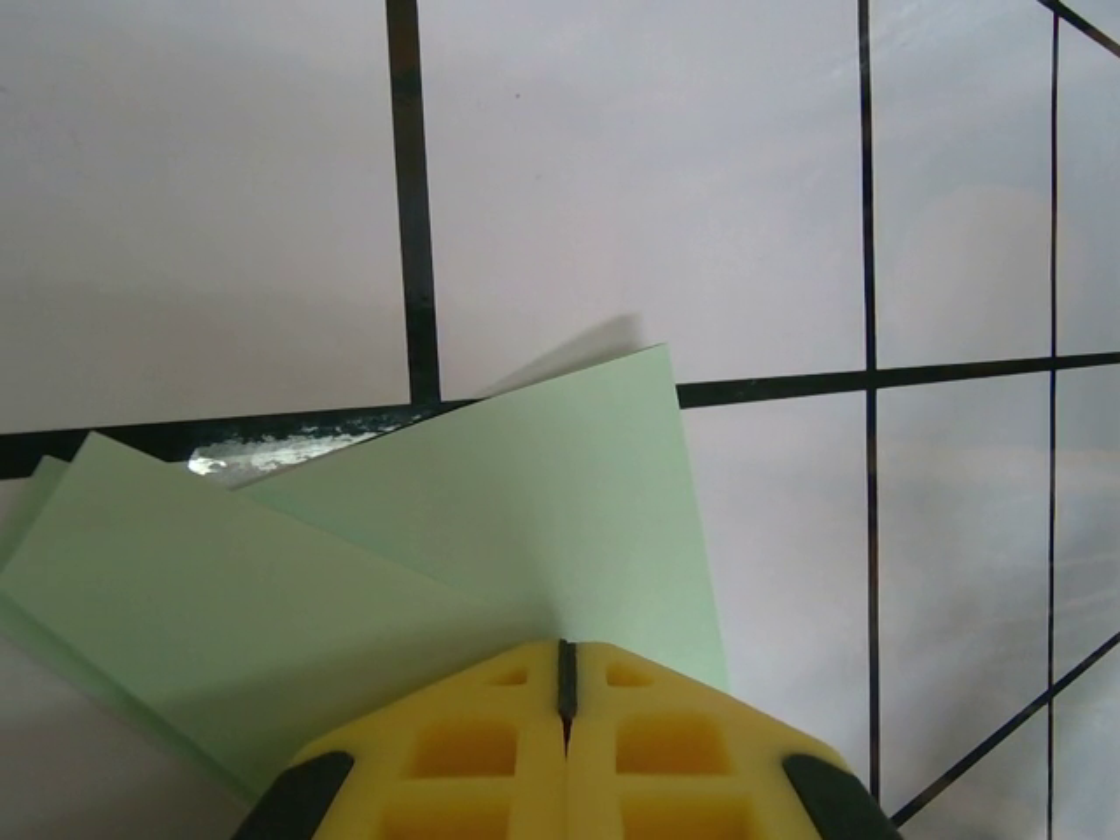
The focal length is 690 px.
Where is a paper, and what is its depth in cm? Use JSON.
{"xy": [242, 630], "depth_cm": 7.1}
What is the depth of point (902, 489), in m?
0.15
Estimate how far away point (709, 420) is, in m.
0.11
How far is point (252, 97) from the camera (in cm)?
7.1
